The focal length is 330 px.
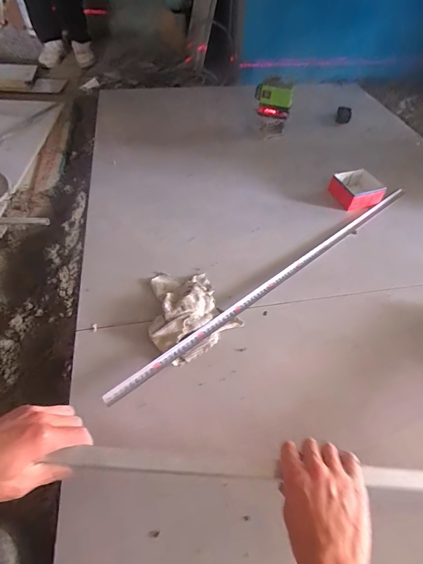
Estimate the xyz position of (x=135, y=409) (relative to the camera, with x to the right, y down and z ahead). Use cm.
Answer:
(-12.2, 20.6, 53.4)

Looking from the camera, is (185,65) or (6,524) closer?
(6,524)

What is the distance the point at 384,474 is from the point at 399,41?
191.8cm

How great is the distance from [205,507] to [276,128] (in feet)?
3.590

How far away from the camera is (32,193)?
3.094 feet

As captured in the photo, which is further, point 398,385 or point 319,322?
point 319,322

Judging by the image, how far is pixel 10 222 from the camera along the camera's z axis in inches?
31.53

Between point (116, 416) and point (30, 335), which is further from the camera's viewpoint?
point (30, 335)

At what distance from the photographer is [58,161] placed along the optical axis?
1.047 meters

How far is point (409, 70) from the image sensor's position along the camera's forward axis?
5.188 feet

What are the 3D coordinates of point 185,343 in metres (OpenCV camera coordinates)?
(-0.048, 0.114, 0.608)

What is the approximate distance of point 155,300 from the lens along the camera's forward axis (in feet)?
2.250

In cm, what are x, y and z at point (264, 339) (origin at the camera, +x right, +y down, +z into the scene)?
(10.3, 11.2, 64.0)

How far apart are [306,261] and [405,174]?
0.563 metres

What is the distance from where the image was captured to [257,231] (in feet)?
2.754

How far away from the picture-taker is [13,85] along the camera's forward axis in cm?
140.7

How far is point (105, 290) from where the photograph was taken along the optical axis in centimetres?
70.6

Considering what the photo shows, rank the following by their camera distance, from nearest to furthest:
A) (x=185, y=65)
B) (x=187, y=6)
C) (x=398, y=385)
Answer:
(x=398, y=385)
(x=185, y=65)
(x=187, y=6)

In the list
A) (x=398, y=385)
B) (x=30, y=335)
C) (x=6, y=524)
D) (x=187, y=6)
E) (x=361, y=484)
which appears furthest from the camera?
(x=187, y=6)

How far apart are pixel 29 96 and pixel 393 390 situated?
5.522 feet

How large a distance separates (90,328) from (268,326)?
35.0 centimetres

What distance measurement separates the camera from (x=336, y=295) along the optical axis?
0.723 metres
